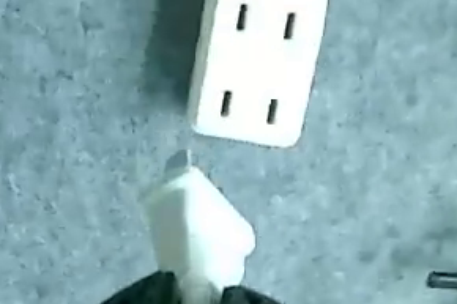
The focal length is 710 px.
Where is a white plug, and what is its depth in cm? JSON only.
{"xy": [199, 230], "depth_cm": 13.9}
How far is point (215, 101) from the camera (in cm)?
17.6
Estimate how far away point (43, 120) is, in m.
0.193
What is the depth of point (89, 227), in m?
0.206
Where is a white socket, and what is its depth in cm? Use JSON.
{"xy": [260, 38], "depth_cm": 17.3}
